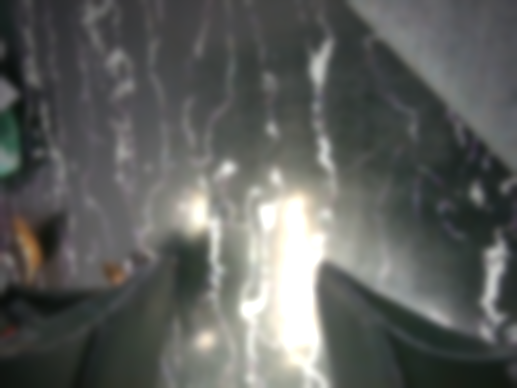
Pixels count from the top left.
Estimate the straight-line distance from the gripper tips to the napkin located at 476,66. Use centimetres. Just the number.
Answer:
16.7
